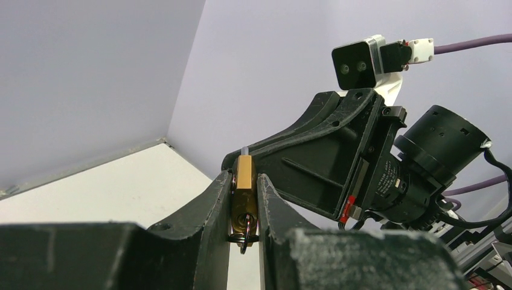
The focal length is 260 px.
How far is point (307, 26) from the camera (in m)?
0.725
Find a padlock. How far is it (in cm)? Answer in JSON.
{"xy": [243, 187], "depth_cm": 12.1}
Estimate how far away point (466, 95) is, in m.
0.637
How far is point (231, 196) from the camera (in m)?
0.125
